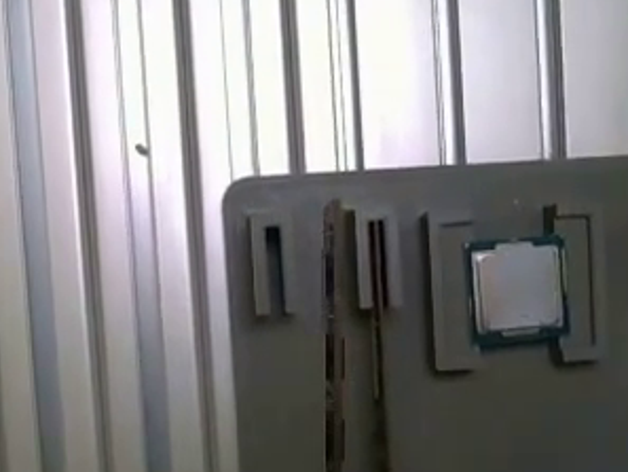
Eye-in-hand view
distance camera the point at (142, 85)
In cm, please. 31.3
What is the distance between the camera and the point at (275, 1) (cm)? 31.9
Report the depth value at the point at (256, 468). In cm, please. 30.5
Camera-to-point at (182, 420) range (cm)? 30.9
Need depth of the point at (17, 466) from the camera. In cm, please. 30.3
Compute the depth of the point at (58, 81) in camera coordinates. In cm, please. 31.0
